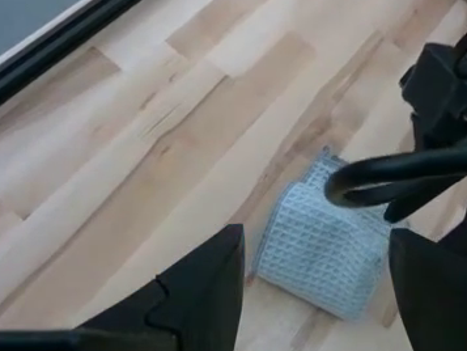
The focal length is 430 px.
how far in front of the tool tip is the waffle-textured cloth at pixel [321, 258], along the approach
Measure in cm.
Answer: 19.9 cm
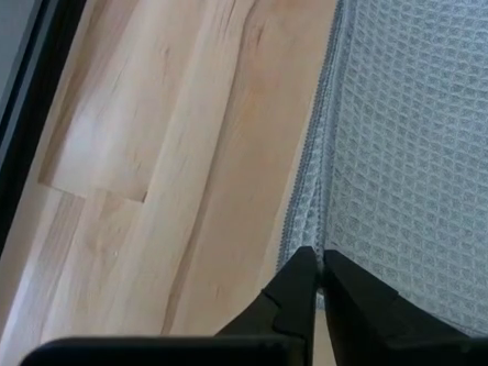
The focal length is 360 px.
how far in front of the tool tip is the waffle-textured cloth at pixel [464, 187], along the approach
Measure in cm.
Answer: 8.3 cm
